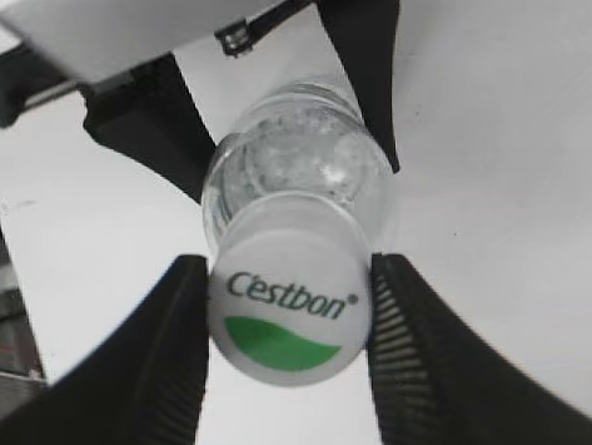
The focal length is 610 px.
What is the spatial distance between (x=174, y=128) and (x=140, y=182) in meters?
0.099

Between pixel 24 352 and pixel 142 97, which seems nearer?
pixel 142 97

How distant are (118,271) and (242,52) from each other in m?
0.166

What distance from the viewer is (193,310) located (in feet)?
0.339

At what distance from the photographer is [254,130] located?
17.3 centimetres

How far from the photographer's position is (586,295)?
0.296 meters

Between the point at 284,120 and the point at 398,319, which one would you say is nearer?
the point at 398,319

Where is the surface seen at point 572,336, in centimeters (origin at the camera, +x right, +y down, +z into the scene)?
(13.3, 5.4, 30.2)

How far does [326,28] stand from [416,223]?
0.136m

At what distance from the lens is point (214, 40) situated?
10.64 inches

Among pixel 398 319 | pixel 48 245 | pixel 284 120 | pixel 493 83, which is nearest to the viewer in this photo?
pixel 398 319

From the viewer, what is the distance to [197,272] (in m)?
0.109

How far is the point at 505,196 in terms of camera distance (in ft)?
0.932

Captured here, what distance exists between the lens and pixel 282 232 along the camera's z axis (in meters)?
0.109

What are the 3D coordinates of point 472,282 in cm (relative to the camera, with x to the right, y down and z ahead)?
(8.4, 2.8, 29.7)

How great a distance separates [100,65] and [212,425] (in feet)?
0.818

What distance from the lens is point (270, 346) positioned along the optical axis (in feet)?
0.370

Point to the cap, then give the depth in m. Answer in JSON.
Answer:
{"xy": [292, 310], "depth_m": 0.111}
